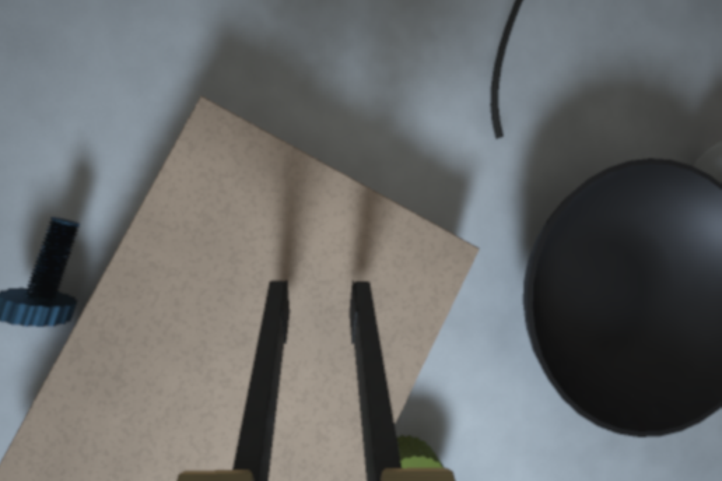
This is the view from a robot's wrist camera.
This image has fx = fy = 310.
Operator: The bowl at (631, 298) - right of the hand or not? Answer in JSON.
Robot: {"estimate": true}
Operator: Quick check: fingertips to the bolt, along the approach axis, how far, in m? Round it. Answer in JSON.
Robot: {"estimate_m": 0.01}
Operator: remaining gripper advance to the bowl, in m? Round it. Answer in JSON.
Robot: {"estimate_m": 0.04}
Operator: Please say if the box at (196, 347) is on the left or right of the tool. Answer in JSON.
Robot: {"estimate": "left"}
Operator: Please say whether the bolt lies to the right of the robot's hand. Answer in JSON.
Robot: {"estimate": false}
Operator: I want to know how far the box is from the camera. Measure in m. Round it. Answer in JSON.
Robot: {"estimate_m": 0.15}
